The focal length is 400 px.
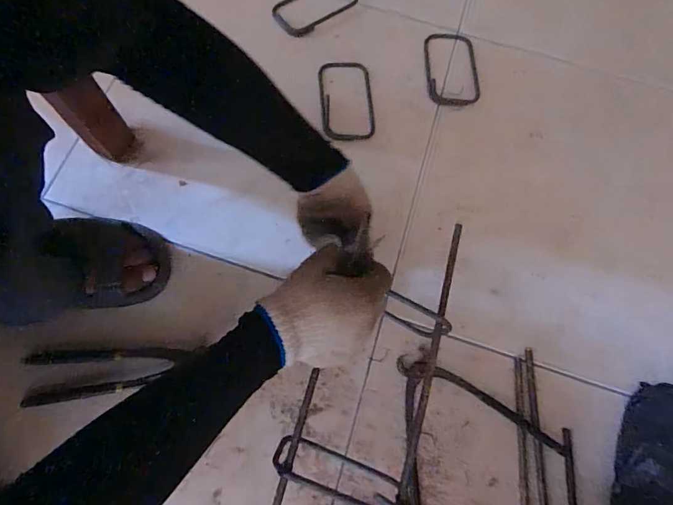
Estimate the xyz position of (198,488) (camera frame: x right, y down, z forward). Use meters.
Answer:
(-0.160, 0.269, 0.484)

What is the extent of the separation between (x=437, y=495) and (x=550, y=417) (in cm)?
17.0

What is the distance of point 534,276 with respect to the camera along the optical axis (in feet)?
1.88

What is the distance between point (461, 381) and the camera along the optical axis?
20.93 inches

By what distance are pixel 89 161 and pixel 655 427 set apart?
80.8 centimetres

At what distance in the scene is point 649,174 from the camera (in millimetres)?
622

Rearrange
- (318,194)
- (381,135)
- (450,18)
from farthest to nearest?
(450,18), (381,135), (318,194)

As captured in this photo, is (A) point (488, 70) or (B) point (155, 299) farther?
(A) point (488, 70)

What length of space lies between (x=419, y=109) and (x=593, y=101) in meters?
0.28

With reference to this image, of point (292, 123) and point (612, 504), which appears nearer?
point (292, 123)

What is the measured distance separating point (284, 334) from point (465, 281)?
0.985ft

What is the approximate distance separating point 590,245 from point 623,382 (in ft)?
0.60

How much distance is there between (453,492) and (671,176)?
55.8 cm

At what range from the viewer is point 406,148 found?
604 mm

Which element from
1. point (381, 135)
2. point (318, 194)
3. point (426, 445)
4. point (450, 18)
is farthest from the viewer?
point (450, 18)

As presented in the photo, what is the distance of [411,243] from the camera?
22.67 inches

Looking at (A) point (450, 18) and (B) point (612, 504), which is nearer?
(B) point (612, 504)

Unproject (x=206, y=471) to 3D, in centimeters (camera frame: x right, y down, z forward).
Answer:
(-15.2, 25.2, 48.8)

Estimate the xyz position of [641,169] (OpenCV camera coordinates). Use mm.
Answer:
(467, -130, 625)

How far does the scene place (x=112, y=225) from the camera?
19.86 inches

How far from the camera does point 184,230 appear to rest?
558 millimetres

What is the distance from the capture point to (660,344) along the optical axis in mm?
562

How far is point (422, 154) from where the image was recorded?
23.89 inches
